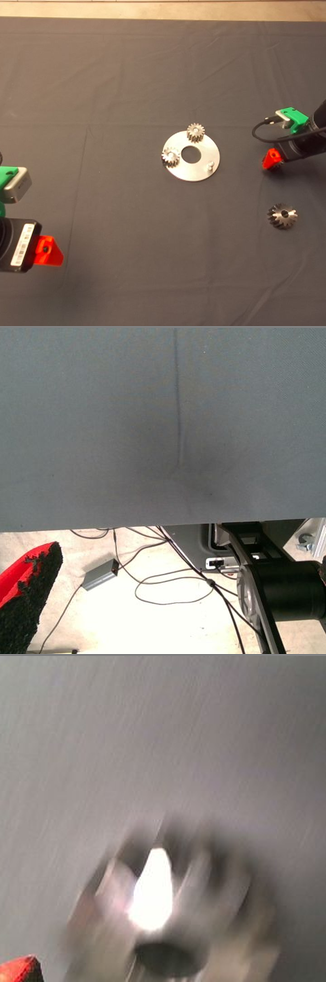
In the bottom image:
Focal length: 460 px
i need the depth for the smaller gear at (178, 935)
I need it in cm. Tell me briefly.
About 9.2 centimeters.

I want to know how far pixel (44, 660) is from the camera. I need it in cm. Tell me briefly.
The depth is 10.3 centimeters.

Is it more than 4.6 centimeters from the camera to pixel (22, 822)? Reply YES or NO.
YES

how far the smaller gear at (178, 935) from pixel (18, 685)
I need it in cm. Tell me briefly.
My estimate is 6.3 centimeters.

